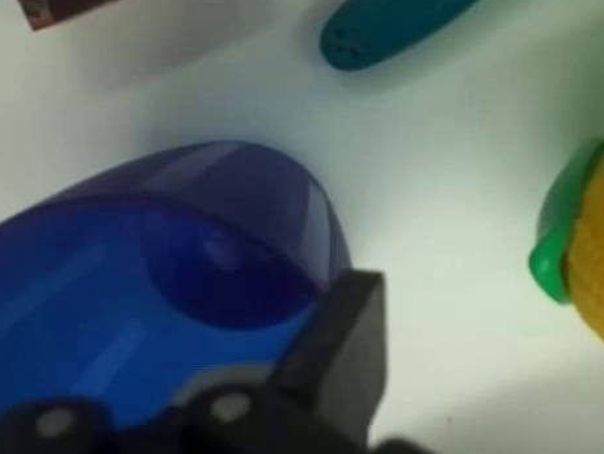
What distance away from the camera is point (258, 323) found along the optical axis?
24.8 cm

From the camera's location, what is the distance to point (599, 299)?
162 mm

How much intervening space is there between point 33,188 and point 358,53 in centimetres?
9.0

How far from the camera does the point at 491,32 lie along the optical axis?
8.40 inches

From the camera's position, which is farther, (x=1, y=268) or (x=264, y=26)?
(x=264, y=26)

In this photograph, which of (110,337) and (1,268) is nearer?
(1,268)

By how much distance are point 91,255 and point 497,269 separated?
0.315 feet

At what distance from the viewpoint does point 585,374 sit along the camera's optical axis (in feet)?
0.788

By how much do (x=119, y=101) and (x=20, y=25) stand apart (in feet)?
0.093

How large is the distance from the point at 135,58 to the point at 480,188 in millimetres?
87

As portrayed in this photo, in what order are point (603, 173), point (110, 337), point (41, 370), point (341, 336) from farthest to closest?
point (110, 337) → point (41, 370) → point (603, 173) → point (341, 336)

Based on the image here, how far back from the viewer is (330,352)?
0.127 metres

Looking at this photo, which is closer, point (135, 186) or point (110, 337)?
point (135, 186)

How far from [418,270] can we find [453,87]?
0.047 meters

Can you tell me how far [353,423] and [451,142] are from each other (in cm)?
10.9

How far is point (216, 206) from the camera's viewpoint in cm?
17.9

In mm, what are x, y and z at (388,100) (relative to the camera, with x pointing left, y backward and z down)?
(-20, -224, -30)

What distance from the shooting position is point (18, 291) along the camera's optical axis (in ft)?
0.651

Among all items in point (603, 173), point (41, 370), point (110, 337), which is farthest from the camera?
point (110, 337)

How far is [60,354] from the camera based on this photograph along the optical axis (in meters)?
0.217

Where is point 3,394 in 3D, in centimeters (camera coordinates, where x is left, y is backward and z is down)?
(5.6, -19.8, 3.2)

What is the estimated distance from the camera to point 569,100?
216mm

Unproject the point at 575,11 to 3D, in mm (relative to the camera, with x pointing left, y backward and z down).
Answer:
(-62, -208, -49)
